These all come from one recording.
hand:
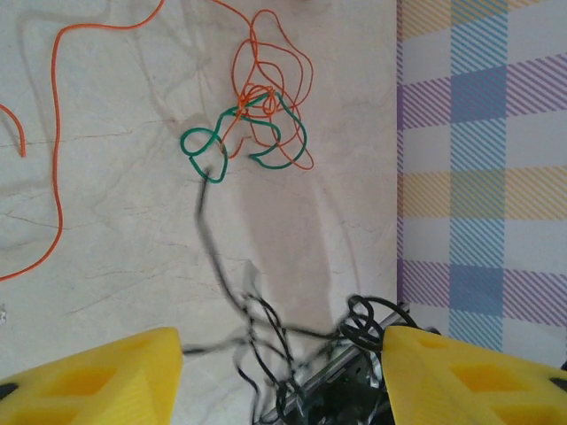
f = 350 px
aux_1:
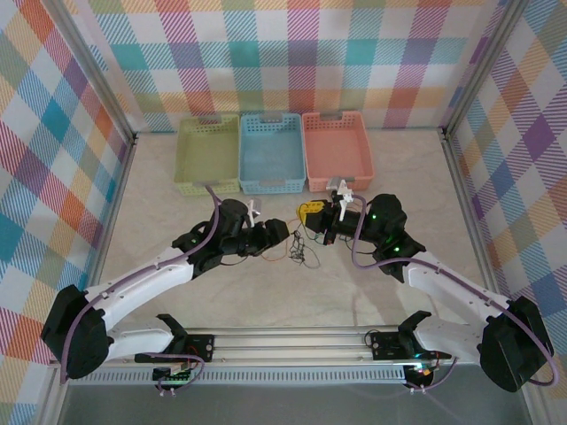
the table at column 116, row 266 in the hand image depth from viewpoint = 22.5 cm
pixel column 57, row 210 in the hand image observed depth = 19.7 cm
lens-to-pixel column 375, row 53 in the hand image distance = 54.6 cm
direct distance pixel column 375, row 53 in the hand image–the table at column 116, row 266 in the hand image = 50.2 cm
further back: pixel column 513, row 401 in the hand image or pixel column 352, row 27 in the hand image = pixel column 352, row 27 in the hand image
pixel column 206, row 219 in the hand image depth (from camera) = 28.4 cm
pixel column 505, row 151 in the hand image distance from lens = 59.5 cm
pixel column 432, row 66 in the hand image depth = 65.6 cm
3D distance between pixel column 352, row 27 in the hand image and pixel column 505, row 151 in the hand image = 34.7 cm
